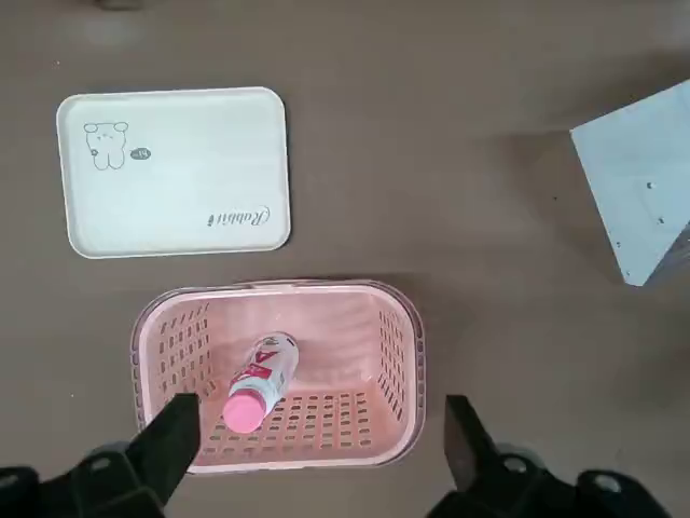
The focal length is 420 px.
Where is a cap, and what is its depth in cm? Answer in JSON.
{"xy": [245, 407], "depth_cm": 39.7}
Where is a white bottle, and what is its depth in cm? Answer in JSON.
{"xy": [260, 383], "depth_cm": 42.4}
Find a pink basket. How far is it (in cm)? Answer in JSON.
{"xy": [350, 410], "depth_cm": 54.2}
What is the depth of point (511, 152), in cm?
58.4
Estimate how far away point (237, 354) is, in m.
0.595
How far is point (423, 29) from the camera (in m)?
0.568
